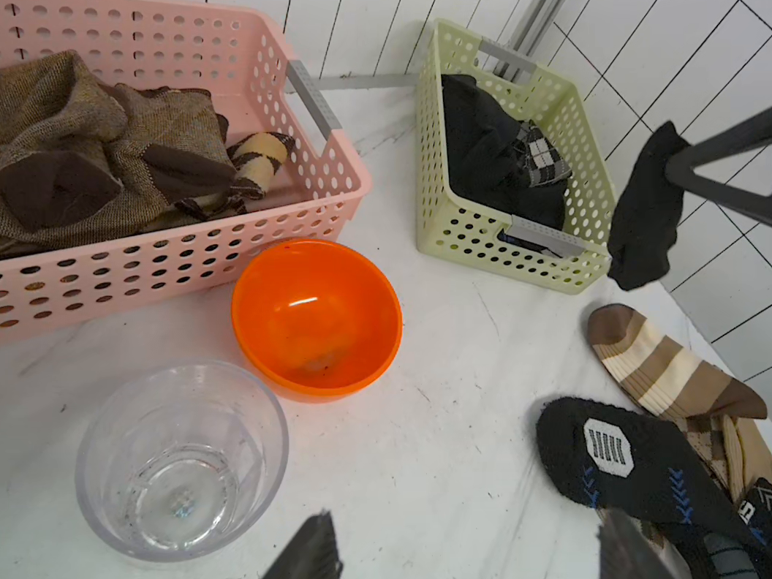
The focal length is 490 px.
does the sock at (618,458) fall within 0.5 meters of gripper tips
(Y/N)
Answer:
Y
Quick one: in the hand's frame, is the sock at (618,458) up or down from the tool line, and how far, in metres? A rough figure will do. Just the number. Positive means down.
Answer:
0.25
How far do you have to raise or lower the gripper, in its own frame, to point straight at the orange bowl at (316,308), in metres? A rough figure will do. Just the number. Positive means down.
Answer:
0.11
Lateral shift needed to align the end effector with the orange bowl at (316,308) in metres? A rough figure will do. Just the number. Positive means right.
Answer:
-0.10
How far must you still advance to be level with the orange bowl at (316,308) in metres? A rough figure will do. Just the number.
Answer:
0.25
